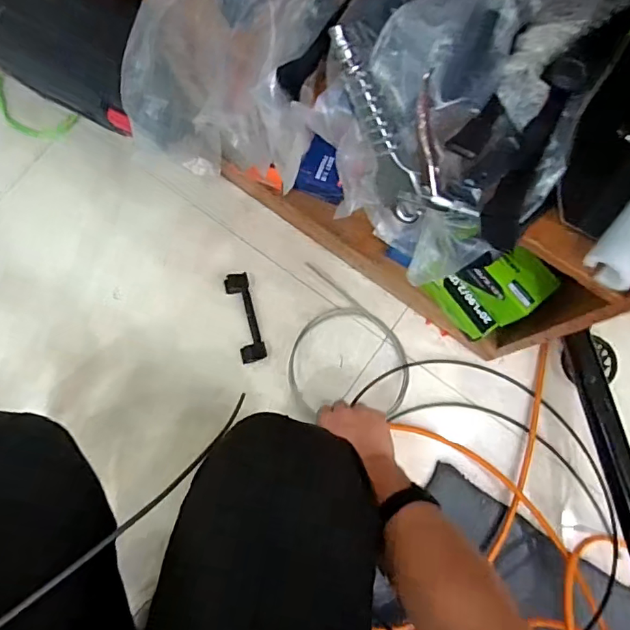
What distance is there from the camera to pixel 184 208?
0.755m

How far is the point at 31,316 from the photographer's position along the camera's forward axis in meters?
0.727

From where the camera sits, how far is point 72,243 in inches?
29.88

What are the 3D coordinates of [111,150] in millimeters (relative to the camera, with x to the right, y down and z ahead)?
(-322, -261, 785)

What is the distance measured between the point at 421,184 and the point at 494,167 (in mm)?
56

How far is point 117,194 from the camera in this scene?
2.536ft

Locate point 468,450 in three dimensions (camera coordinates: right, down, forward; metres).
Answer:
(0.213, 0.188, 0.686)

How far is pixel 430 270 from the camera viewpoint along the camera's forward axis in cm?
41.7

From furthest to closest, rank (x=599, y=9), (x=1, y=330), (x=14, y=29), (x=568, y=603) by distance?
(x=1, y=330) > (x=14, y=29) > (x=568, y=603) > (x=599, y=9)

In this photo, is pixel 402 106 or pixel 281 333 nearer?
pixel 402 106

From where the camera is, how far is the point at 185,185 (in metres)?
0.764

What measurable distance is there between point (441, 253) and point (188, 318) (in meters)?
0.435

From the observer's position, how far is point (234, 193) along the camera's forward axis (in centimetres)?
74.9

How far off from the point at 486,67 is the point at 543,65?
41mm

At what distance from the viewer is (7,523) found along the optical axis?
0.348 meters

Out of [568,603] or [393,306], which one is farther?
[393,306]

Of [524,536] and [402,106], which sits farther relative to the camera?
[524,536]

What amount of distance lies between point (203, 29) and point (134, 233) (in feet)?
1.298

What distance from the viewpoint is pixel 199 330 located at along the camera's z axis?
2.379 ft

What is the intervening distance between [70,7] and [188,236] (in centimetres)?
31.6

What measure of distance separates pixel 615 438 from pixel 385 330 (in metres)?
0.315

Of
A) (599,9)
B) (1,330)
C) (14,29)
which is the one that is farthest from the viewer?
(1,330)

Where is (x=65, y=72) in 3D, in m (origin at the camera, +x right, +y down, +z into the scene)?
(-0.329, -0.320, 0.654)
